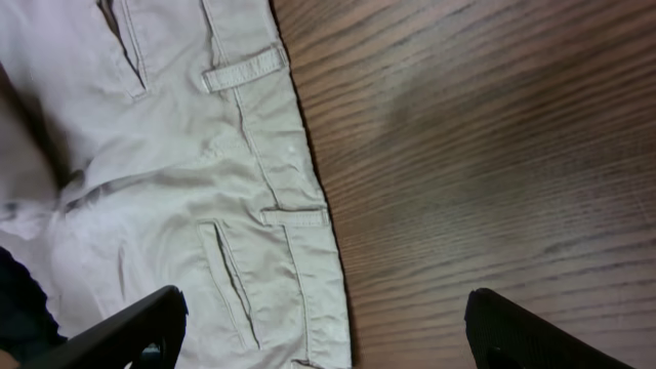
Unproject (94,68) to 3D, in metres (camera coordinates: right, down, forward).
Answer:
(-0.187, -0.093, 0.267)

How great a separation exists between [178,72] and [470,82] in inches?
7.59

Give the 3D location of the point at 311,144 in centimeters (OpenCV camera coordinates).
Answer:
(-0.9, -2.6, 22.0)

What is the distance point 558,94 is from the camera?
0.155 m

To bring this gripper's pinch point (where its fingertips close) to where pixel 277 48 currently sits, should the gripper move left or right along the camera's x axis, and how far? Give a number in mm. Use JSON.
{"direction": "left", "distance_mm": 29}

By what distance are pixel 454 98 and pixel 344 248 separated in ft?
0.414

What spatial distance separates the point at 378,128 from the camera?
0.197 metres

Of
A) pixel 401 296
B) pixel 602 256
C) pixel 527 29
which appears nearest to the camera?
pixel 527 29

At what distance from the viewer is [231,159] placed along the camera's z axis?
9.84 inches

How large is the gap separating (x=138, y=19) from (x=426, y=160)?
0.220 meters

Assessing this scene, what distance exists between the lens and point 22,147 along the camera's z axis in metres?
0.321

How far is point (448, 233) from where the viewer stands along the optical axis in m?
0.205

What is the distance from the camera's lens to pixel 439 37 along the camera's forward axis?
0.165 meters

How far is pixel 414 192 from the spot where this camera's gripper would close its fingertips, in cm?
12.5

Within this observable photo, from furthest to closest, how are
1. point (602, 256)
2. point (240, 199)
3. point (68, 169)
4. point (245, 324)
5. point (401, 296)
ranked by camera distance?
point (68, 169) > point (245, 324) > point (240, 199) > point (401, 296) > point (602, 256)

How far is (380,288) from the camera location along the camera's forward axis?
244mm

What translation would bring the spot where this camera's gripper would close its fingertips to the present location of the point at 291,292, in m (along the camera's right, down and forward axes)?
(-0.028, 0.057, 0.185)

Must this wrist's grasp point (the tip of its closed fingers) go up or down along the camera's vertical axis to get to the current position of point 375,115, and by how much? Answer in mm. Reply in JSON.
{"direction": "up", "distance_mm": 74}

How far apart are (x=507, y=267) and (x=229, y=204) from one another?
20.4 cm

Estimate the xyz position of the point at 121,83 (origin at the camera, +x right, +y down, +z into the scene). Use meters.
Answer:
(-0.161, -0.079, 0.260)

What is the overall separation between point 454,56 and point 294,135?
0.105 meters

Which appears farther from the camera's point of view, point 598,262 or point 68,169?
point 68,169

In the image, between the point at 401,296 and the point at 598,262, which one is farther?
the point at 401,296

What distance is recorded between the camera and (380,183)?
210 mm

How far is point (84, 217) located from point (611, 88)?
450 millimetres

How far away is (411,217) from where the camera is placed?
21.1cm

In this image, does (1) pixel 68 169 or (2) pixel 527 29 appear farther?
(1) pixel 68 169
